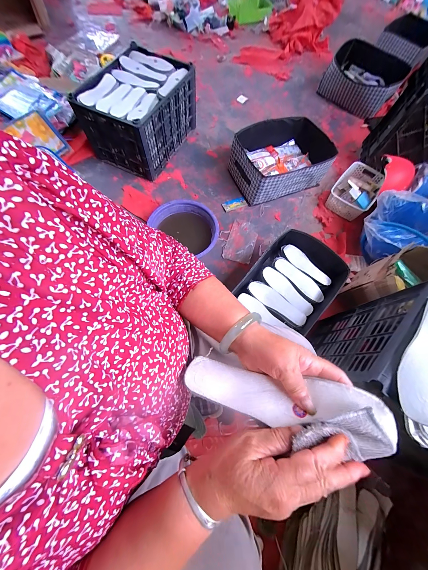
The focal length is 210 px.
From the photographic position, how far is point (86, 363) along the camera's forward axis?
0.173 meters

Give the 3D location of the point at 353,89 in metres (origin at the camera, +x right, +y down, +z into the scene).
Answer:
(0.867, -1.215, 1.311)

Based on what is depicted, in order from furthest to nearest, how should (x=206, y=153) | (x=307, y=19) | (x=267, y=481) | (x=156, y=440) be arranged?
(x=307, y=19), (x=206, y=153), (x=156, y=440), (x=267, y=481)

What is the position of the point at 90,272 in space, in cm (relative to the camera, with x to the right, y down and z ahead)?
(-10.9, -1.1, 18.6)

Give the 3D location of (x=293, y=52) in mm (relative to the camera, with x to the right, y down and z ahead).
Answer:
(592, -1739, 1573)

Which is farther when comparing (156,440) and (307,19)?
(307,19)

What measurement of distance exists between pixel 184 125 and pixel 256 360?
1384 millimetres

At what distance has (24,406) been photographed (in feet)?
0.483

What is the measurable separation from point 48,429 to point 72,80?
6.659ft

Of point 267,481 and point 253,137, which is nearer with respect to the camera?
point 267,481

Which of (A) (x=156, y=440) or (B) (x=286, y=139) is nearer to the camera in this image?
(A) (x=156, y=440)

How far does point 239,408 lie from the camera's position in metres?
0.250

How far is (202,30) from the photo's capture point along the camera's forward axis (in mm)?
1722

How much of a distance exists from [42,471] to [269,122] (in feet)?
4.399

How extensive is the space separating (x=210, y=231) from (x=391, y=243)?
2.383 ft

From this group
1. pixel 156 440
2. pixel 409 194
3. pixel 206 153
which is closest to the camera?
pixel 156 440

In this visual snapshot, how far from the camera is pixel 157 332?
0.252 m

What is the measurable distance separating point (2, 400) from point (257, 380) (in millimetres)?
243

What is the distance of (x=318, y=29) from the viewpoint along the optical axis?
5.054 feet

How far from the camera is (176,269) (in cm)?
32.8

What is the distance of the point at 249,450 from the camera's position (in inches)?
7.77

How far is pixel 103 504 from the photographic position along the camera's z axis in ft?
0.659

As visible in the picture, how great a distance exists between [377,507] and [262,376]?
75.4cm
